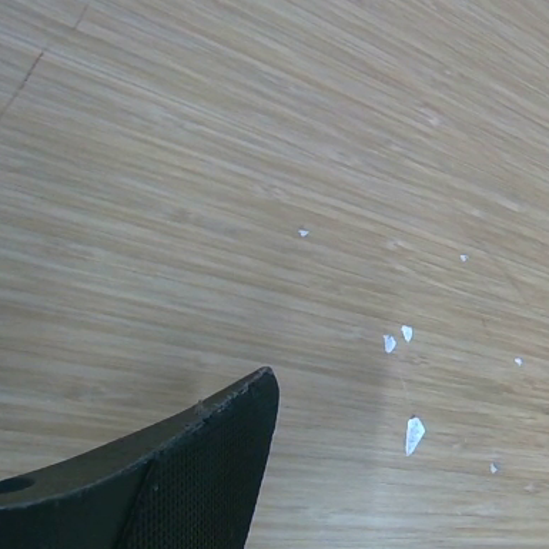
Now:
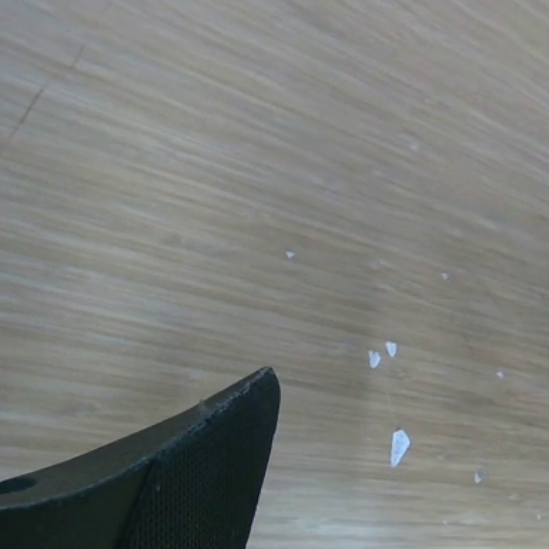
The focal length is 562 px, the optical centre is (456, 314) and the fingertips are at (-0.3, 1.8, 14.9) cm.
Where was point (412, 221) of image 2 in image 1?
[430, 199]
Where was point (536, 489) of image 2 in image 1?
out of view
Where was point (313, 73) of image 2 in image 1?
[329, 40]
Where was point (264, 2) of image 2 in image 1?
out of view
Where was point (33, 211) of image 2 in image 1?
[34, 183]
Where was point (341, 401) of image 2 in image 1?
[355, 387]
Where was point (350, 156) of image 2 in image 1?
[367, 129]
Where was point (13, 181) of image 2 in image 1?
[12, 151]
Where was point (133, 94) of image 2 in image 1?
[139, 59]
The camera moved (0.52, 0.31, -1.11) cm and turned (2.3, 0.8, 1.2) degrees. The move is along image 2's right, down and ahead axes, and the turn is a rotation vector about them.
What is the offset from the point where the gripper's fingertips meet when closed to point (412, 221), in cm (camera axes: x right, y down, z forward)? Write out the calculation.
In image 1: (430, 199)
Lens distortion: small
Corrected for the turn = (430, 199) rotated by (-2.3, -0.8, -1.2) degrees = (420, 223)
Parallax in x = 420 - 412 = 8 px, too small to triangulate
Estimated depth ≈ 28.5 cm
Right of the camera = (x - centre x) × depth / focal length = (412 - 456) × 28.5 / 562 = -2.2 cm
Down from the camera = (y - centre y) × depth / focal length = (221 - 314) × 28.5 / 562 = -4.7 cm
From the fingertips = (right, down, depth) - fingertips = (-2.2, -4.7, 28.5) - (-0.3, 1.8, 14.9) = (-1.9, -6.5, 13.6) cm
Would closing now pinch that exact spot? no
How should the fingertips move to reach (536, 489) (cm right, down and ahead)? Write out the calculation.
In image 1: out of view, so can't triangulate
Estimated depth ≈ 29.3 cm
Right of the camera = (x - centre x) × depth / focal length = (536 - 456) × 29.3 / 562 = 4.2 cm
Down from the camera = (y - centre y) × depth / focal length = (489 - 314) × 29.3 / 562 = 9.1 cm
From the fingertips = (right, down, depth) - fingertips = (4.2, 9.1, 29.3) - (-0.3, 1.8, 14.9) = (4.5, 7.3, 14.4) cm
Would closing now pinch that exact spot? no
